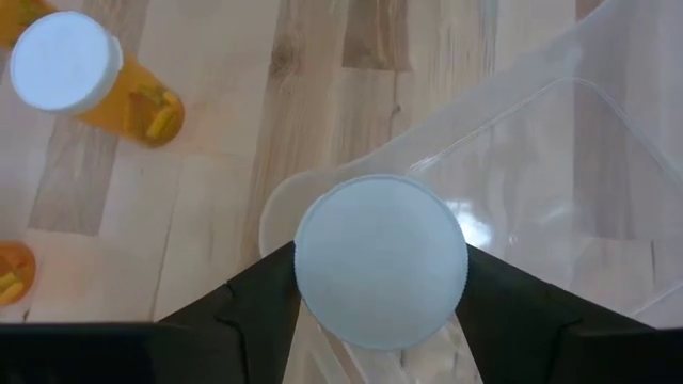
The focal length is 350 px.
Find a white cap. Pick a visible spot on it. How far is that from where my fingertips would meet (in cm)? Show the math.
Where the fingertips would meet: at (376, 252), depth ≈ 10.9 cm
White cap: at (380, 257), depth ≈ 8.8 cm
Forward = object depth - fingertip depth = 8.8 - 10.9 = -2.1 cm
Right of the fingertips ≈ -0.1 cm
Down from the fingertips ≈ -0.2 cm
Total distance = √(forward² + right² + down²) = √((-2.1)² + (-0.1)² + (-0.2)²) = 2.1 cm
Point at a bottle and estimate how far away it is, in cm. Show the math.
Position in the image: (79, 79)
Edge pixels: (85, 121), (114, 38)
Span in the image = √((114 - 85)² + (121 - 38)²) = 88 px
True span ≈ 3.9 cm
Depth = focal length · true span / span in the image = 350 · 3.9 / 88 = 15.5 cm
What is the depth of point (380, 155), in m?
0.195
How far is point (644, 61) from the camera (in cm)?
18.9
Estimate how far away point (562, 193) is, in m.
0.183
